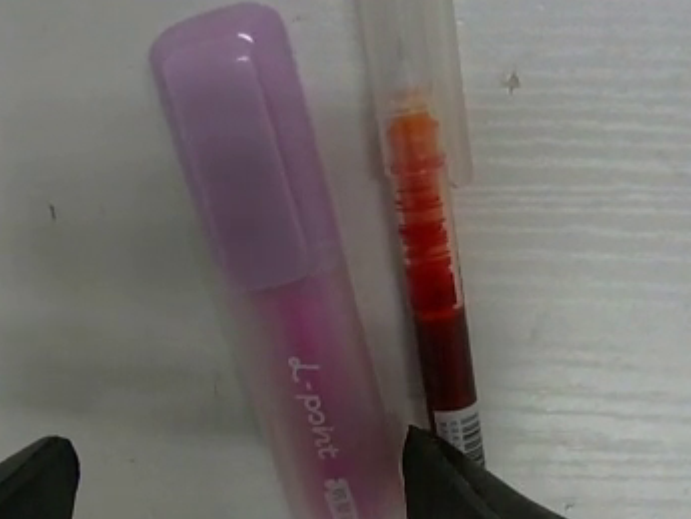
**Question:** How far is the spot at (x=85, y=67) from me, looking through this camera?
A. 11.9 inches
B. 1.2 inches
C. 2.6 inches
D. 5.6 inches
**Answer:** D

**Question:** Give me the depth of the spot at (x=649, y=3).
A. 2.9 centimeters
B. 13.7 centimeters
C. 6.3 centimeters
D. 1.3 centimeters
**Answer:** B

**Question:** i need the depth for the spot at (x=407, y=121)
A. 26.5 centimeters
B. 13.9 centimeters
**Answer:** B

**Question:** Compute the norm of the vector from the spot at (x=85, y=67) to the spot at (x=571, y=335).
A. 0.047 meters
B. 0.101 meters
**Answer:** B

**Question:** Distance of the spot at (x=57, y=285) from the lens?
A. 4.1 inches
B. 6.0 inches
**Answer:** B

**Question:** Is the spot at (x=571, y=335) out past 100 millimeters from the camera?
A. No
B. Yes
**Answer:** B

